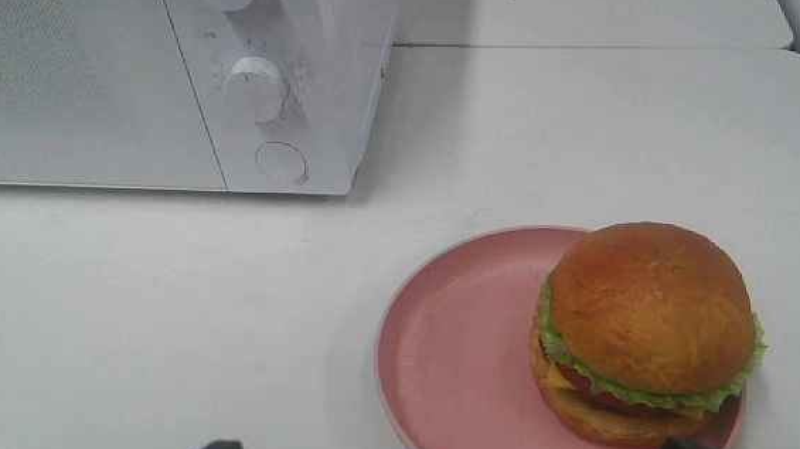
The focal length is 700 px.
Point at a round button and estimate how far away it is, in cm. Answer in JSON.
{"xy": [279, 159], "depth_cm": 50.3}
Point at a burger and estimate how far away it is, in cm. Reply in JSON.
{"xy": [647, 336], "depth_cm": 33.6}
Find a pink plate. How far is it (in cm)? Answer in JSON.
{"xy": [465, 407], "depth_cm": 41.5}
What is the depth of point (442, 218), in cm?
53.0
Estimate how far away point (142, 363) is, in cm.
44.7
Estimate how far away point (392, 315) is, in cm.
43.5
